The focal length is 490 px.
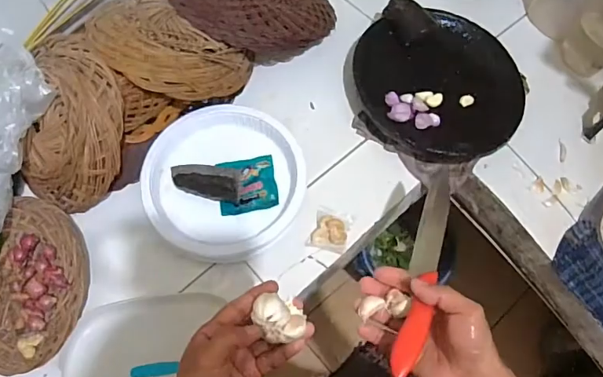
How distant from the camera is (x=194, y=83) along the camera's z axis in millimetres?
585

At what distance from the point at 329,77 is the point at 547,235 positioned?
38.6 centimetres

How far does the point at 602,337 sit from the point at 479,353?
37.3 cm

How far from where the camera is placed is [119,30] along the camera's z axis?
56.2 cm

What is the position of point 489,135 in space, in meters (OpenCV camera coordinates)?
(0.258, -0.077, 0.628)

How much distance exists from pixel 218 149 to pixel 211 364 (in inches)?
12.95

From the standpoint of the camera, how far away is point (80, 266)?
1.835 feet

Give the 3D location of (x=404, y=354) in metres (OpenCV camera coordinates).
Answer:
(0.090, 0.141, 0.393)

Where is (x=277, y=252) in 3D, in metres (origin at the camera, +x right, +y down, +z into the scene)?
(-0.030, 0.080, 0.603)

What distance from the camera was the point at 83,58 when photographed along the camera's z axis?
531 millimetres

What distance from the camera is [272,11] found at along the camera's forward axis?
0.622 m

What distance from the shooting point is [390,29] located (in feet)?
2.155

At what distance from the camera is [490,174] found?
65.2cm

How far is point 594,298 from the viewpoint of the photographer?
1.924ft

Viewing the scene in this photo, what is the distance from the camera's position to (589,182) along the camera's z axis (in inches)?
25.67
